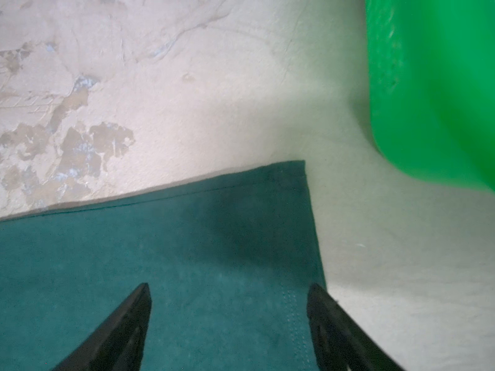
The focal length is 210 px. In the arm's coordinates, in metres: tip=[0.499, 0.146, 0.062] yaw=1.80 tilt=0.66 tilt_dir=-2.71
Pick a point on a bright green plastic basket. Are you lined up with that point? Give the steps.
Bright green plastic basket: at (477, 49)
Where the gripper would land if it went straight down: (236, 278)
Gap right in the picture ≈ 0.057 m
Gap up in the picture ≈ 0.063 m
Picture right, in the arm's axes = (cos(yaw), sin(yaw)) = (cos(1.80), sin(1.80)) = (-0.227, 0.974)
Picture up, in the arm's axes = (-sin(yaw), cos(yaw)) = (-0.974, -0.227)
Move = gap right × picture right + gap up × picture up = 0.057 × (-0.227, 0.974) + 0.063 × (-0.974, -0.227) = (-0.074, 0.041) m
New position = tip + move = (0.499, 0.146) + (-0.074, 0.041) = (0.425, 0.187) m
Distance to move = √((-0.074)² + 0.041²) = 0.085 m
Lined up (within 0.02 m)? 0.085 ≥ 0.02, so no
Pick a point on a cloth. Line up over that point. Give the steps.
Cloth: at (217, 240)
Where the gripper would land if it went straight down: (236, 278)
Gap right in the picture ≈ -0.012 m
Gap up in the picture ≈ 0.022 m
Picture right, in the arm's axes = (cos(yaw), sin(yaw)) = (cos(1.80), sin(1.80)) = (-0.227, 0.974)
Picture up, in the arm's axes = (-sin(yaw), cos(yaw)) = (-0.974, -0.227)
Move = gap right × picture right + gap up × picture up = -0.012 × (-0.227, 0.974) + 0.022 × (-0.974, -0.227) = (-0.019, -0.017) m
New position = tip + move = (0.499, 0.146) + (-0.019, -0.017) = (0.480, 0.129) m
Distance to move = √((-0.019)² + (-0.017)²) = 0.025 m
Lined up before the move (within 0.02 m)? 0.025 ≥ 0.02, so no
